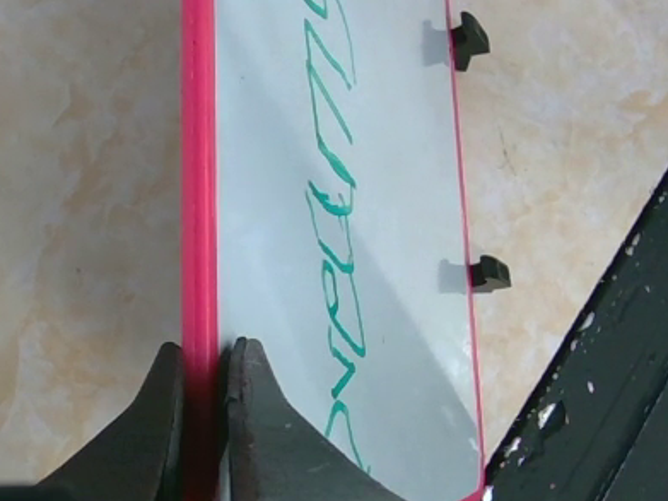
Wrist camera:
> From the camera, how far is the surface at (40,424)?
Maybe 342 mm.
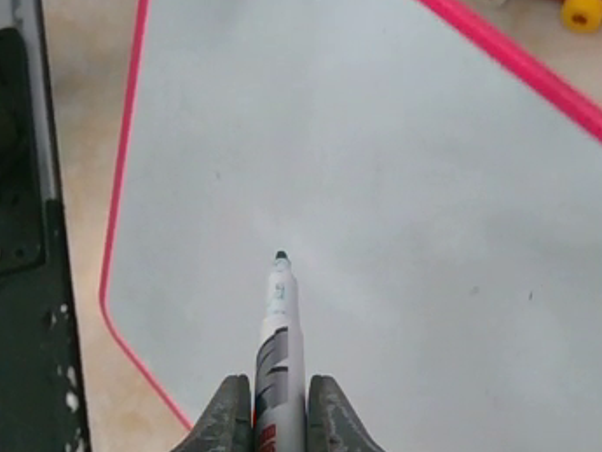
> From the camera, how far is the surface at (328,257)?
Maybe 291 mm.
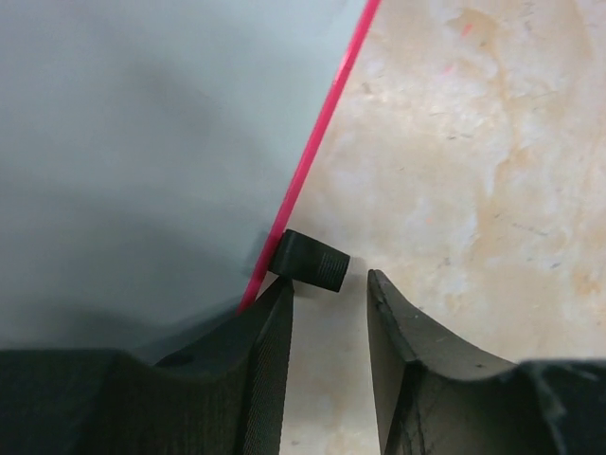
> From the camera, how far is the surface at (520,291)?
Maybe 161 mm.
